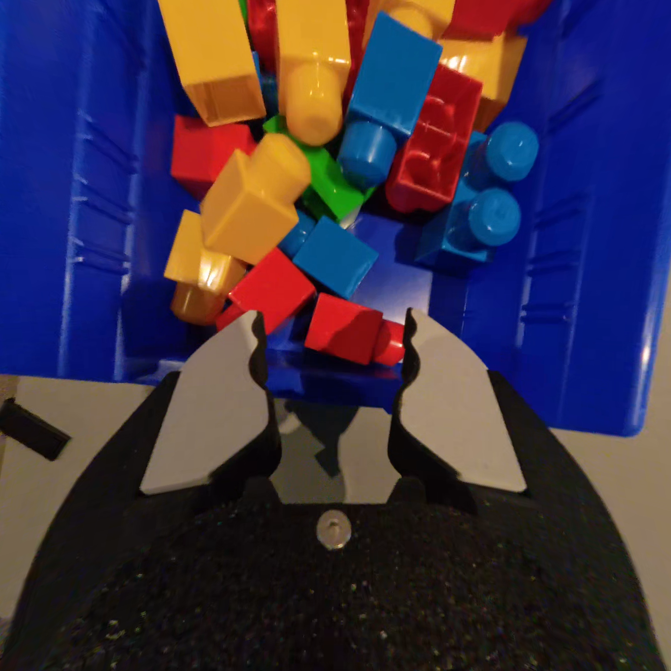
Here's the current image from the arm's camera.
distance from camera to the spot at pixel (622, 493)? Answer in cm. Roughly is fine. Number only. 20
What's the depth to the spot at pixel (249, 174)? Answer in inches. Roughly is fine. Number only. 5
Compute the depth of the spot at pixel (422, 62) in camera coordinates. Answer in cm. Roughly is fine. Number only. 12
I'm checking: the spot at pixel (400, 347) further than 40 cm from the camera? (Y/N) N
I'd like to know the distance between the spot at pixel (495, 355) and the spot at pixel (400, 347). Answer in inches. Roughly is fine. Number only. 2
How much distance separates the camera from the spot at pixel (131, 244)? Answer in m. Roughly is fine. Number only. 0.14
